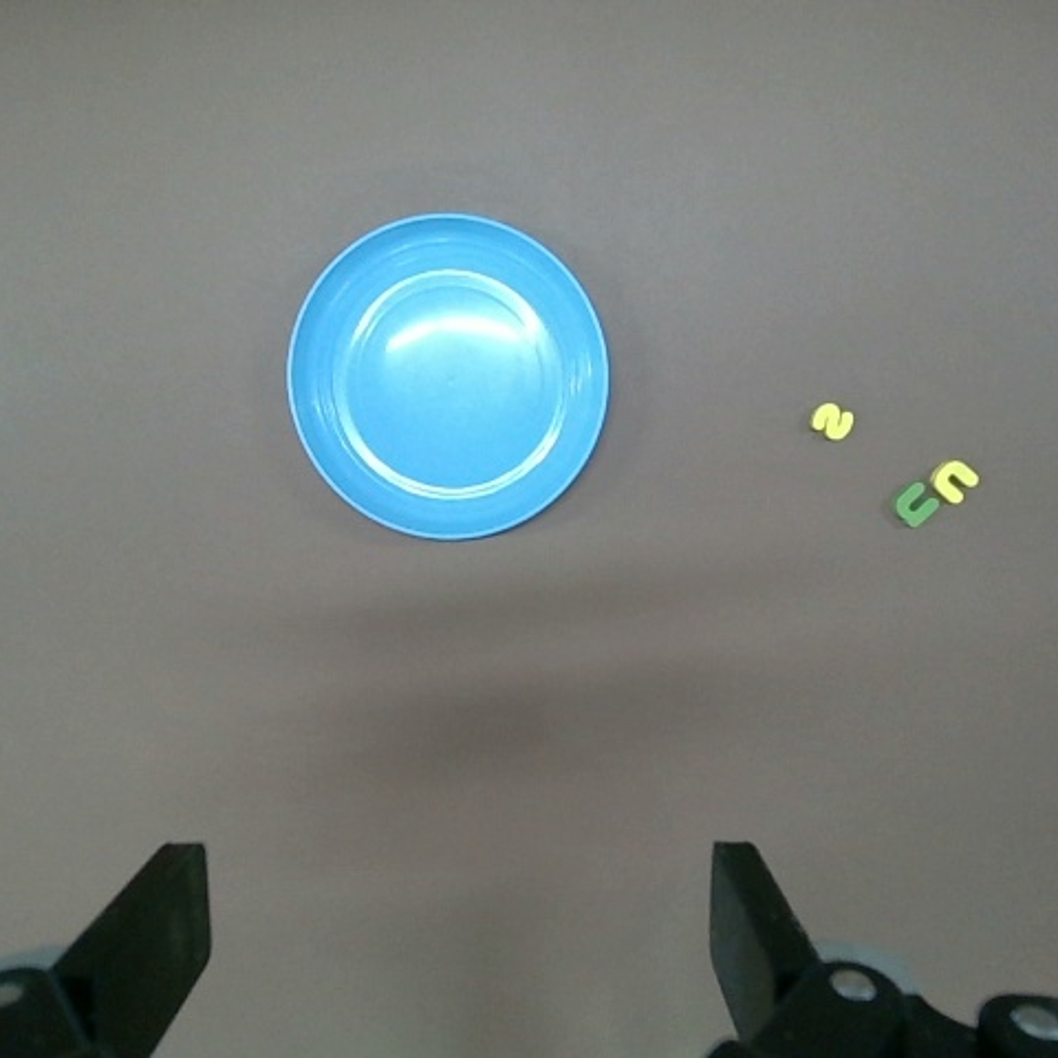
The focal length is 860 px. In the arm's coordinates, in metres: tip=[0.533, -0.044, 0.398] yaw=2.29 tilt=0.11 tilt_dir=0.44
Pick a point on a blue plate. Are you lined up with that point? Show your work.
Blue plate: at (448, 351)
Going straight down, the gripper lands at: (517, 522)
Offset right in the picture ≈ -0.042 m
Offset up in the picture ≈ 0.107 m
Picture right, in the arm's axes = (cos(yaw), sin(yaw)) = (cos(2.29), sin(2.29)) = (-0.659, 0.752)
Picture up, in the arm's axes = (-sin(yaw), cos(yaw)) = (-0.752, -0.659)
Move = offset right × picture right + offset up × picture up = -0.042 × (-0.659, 0.752) + 0.107 × (-0.752, -0.659) = (-0.053, -0.102) m
Target = tip + move = (0.533, -0.044) + (-0.053, -0.102) = (0.480, -0.146) m
Length of the move = √((-0.053)² + (-0.102)²) = 0.115 m
Lined up (within 0.02 m)? 0.115 ≥ 0.02, so no
